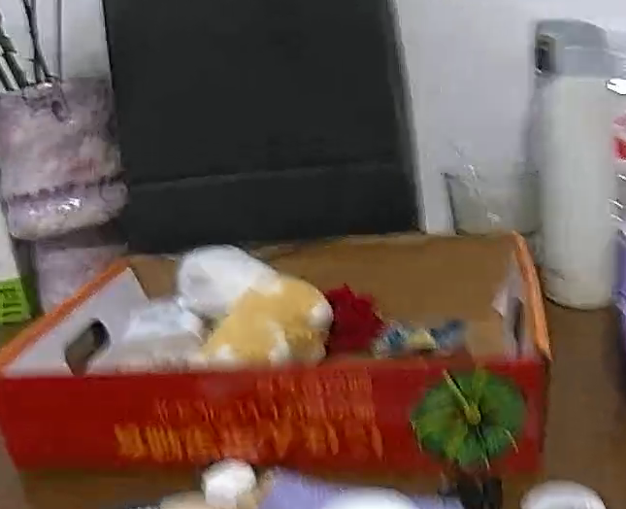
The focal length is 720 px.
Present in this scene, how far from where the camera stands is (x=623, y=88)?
0.602m

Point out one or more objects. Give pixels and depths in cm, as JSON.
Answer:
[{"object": "red box", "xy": [271, 412], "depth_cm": 36.8}]

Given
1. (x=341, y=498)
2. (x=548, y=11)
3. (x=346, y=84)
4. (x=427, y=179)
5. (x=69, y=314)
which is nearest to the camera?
(x=341, y=498)

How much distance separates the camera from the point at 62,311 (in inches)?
19.90

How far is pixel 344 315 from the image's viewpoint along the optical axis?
21.00 inches

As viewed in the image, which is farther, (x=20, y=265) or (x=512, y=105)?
(x=20, y=265)

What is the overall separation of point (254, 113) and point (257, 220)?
0.308 feet

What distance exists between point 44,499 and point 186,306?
18.9 cm

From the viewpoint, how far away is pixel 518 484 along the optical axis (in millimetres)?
351

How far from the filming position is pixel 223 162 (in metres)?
0.624

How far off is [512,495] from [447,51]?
451mm

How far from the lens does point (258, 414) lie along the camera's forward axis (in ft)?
1.214

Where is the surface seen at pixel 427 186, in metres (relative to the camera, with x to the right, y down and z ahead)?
(0.111, -0.068, 0.701)

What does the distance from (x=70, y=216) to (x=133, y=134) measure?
0.099 m

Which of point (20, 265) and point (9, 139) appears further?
point (20, 265)

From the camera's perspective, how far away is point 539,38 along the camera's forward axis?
1.716ft

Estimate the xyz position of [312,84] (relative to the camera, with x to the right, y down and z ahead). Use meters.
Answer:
(0.000, -0.141, 0.588)

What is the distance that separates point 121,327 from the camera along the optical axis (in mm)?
567
